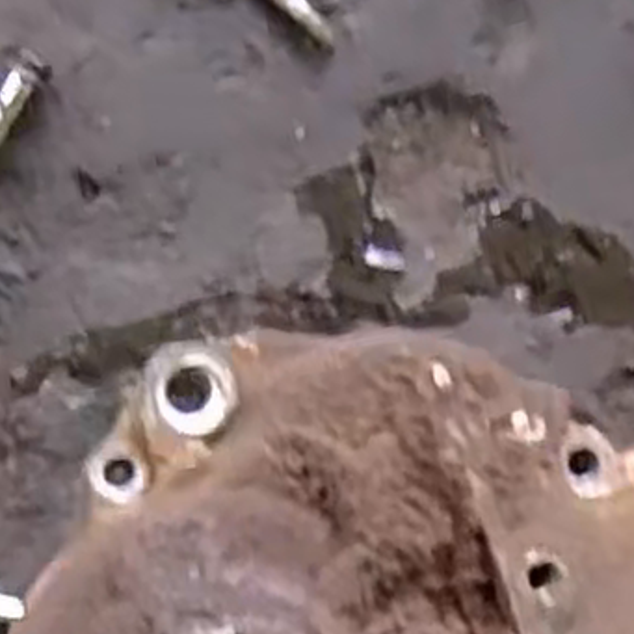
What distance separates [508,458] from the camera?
0.821ft

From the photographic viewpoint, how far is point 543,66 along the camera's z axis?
1.048 feet

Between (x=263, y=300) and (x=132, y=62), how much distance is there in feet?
0.200

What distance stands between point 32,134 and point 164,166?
30mm

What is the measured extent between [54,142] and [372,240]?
75 millimetres

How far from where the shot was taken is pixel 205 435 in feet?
0.881

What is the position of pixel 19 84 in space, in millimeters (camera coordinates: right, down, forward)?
(-65, -51, 308)

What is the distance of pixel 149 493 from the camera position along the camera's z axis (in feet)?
0.873

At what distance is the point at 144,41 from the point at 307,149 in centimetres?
4.4

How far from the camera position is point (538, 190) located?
32.0cm

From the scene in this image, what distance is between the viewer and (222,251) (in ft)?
1.048

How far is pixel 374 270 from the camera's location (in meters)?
0.319

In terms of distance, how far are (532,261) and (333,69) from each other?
0.202 feet

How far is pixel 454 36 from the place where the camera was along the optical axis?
0.318 meters

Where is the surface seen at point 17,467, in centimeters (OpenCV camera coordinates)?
(-6.9, 3.5, 32.1)

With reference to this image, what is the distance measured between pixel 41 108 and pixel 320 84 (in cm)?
6.3

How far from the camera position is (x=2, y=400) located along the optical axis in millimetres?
321

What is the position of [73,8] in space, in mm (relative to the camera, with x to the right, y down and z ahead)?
(-55, -69, 316)
